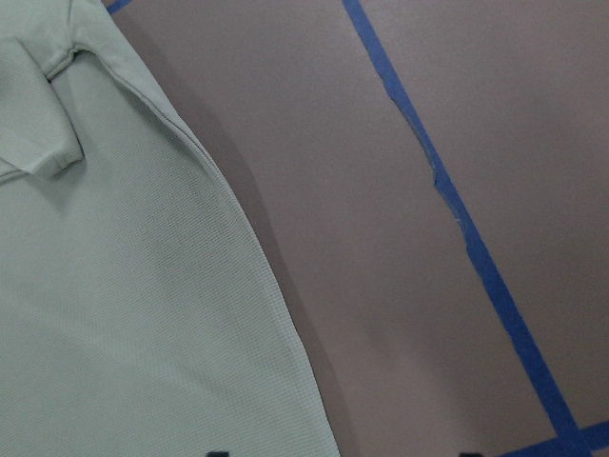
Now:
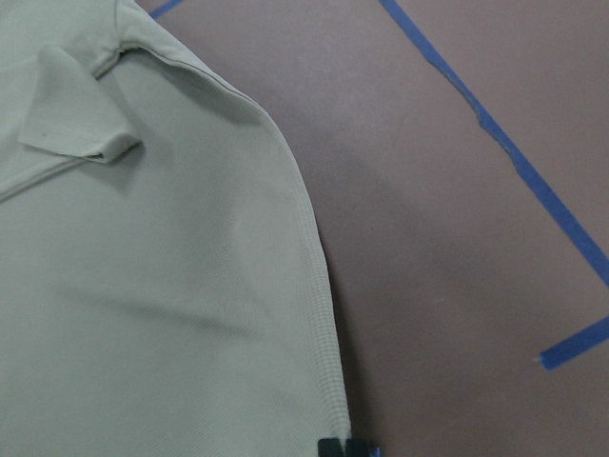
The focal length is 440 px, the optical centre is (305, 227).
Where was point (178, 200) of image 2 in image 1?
[112, 229]
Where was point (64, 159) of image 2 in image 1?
[11, 168]
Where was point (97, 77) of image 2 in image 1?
[50, 78]
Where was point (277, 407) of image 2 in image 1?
out of view
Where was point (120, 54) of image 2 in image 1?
[74, 54]
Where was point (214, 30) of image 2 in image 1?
[170, 33]
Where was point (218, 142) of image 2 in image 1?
[158, 168]
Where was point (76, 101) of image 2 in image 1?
[27, 103]
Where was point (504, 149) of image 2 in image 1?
[457, 219]
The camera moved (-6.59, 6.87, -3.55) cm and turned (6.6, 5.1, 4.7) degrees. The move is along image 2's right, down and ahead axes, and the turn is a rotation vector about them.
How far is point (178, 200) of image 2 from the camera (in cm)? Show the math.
Same point in image 1: (112, 229)
Lens distortion: small
Without the rotation = (112, 229) rotated by (-6.6, -5.1, -4.7) degrees = (64, 300)
Shift in x = 64 - 178 = -114 px
Pixels from centre = 64 - 305 = -241 px
Depth = (focal length * move right - pixels from centre * move ahead) / shift = (440 * (-6.59) - (-241) * (-3.55)) / (-114) = (-2899.6 - 855.55) / (-114) = -3755.15 / (-114) = 32.9 cm
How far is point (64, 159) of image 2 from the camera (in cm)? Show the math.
Same point in image 1: (11, 168)
Lens distortion: small
Without the rotation = (11, 168) rotated by (-6.6, -5.1, -4.7) degrees = (-49, 244)
Shift in x = -49 - 64 = -113 px
Pixels from centre = -49 - 305 = -354 px
Depth = (focal length * move right - pixels from centre * move ahead) / shift = (440 * (-6.59) - (-354) * (-3.55)) / (-113) = (-2899.6 - 1256.7) / (-113) = -4156.3 / (-113) = 36.8 cm
